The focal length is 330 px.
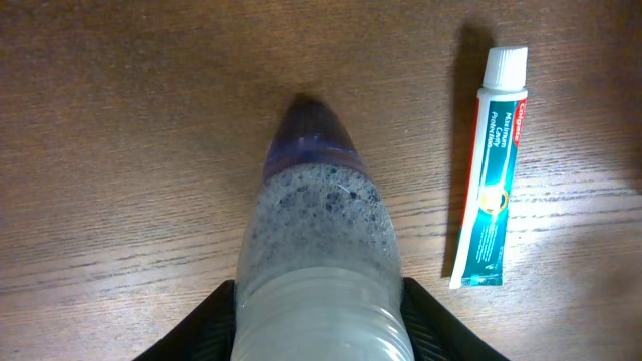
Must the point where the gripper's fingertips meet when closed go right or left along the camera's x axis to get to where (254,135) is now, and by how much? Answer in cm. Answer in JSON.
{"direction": "left", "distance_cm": 3.6}

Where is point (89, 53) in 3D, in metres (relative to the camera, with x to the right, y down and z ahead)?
(-0.114, -0.063, 0.158)

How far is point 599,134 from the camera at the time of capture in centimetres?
18.4

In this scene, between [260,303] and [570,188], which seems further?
[570,188]

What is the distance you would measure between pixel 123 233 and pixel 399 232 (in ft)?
0.551

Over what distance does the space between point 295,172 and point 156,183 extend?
0.430 feet

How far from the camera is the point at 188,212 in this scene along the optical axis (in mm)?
192

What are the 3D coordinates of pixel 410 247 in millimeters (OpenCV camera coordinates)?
(56, 42, 207)

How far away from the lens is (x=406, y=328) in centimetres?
7.9

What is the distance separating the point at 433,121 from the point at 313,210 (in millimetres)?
122

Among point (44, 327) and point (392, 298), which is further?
point (44, 327)

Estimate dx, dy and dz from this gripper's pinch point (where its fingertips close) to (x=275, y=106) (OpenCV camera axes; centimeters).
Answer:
(-2.4, -7.3, 7.6)

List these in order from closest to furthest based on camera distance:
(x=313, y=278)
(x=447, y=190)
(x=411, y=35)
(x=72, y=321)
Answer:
1. (x=313, y=278)
2. (x=411, y=35)
3. (x=447, y=190)
4. (x=72, y=321)

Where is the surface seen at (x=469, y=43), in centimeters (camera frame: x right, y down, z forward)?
(7.5, -6.9, 16.3)

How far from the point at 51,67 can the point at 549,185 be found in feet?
0.917

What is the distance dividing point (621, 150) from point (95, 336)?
0.357m

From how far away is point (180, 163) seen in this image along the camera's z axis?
0.181 m

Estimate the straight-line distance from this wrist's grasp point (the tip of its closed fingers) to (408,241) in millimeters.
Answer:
124

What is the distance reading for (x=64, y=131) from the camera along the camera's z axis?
0.563 feet

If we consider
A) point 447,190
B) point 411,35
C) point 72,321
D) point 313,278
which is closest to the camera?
point 313,278

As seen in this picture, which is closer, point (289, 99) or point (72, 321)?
point (289, 99)

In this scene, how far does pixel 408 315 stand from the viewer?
3.07 inches

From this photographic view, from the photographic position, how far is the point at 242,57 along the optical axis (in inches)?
6.37

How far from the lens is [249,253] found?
0.086m

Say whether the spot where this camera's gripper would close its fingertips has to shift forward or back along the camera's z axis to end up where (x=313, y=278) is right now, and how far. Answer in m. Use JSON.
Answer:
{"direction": "back", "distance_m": 0.021}

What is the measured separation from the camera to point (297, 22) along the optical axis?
0.515 ft
